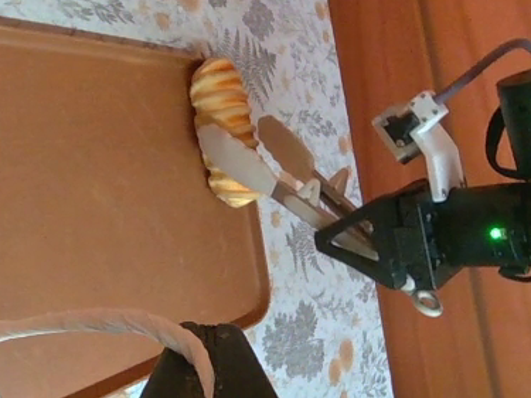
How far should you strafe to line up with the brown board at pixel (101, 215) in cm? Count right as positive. -8
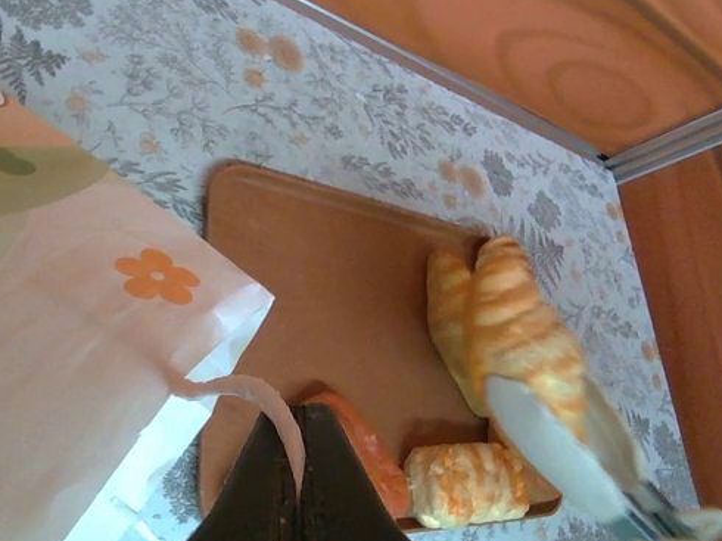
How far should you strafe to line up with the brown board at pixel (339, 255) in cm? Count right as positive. +4
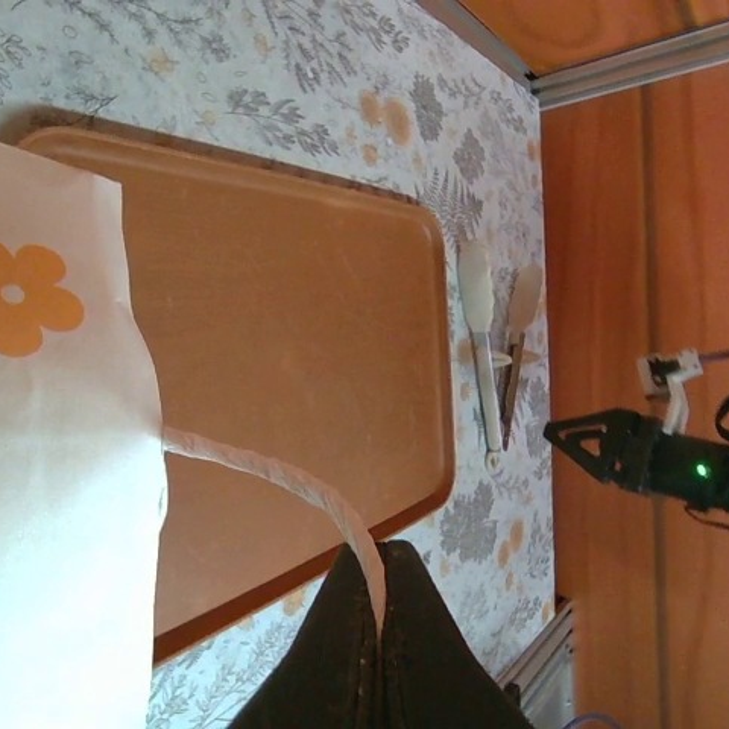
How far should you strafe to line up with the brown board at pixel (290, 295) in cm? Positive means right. -5
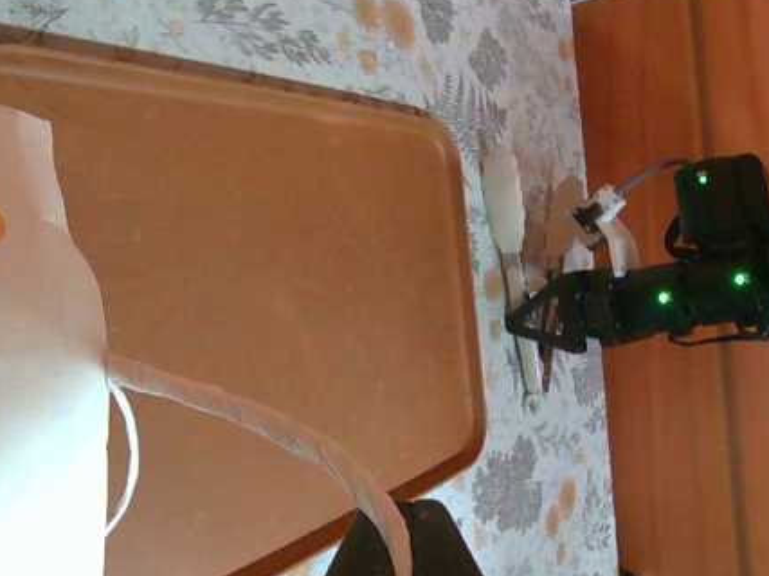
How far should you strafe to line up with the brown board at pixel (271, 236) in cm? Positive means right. -7
